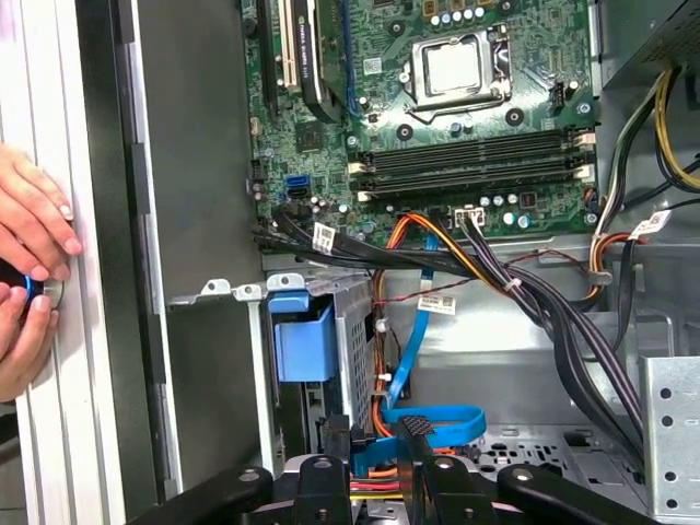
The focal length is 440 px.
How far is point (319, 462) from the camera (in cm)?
12.2
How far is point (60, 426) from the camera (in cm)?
42.5
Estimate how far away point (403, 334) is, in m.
0.34
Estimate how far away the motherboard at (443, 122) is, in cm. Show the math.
True size ≈ 24.6 cm
Opposite edges: (251, 122), (595, 122)
Size in the image = 595 − 251 = 344 px
Depth = focal length × true size ÷ size in the image = 440 × 24.6 ÷ 344 = 31.5 cm
